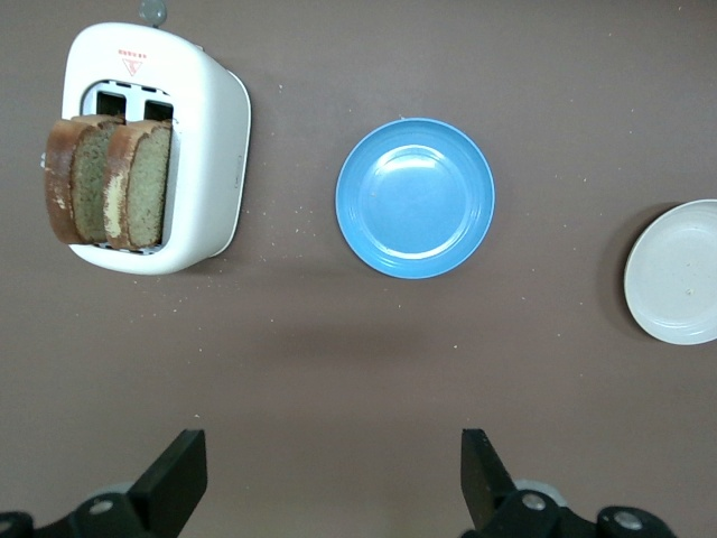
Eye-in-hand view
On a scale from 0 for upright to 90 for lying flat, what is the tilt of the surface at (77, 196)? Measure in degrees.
1 deg
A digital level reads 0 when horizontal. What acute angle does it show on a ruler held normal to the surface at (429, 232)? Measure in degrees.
86 deg
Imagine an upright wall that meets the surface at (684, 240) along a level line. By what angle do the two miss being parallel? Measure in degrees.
89 deg
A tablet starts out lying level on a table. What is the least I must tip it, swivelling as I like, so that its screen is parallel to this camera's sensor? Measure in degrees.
12 deg
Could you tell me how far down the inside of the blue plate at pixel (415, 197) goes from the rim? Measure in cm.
1.8 cm
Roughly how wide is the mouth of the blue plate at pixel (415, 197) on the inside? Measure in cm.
18.6 cm
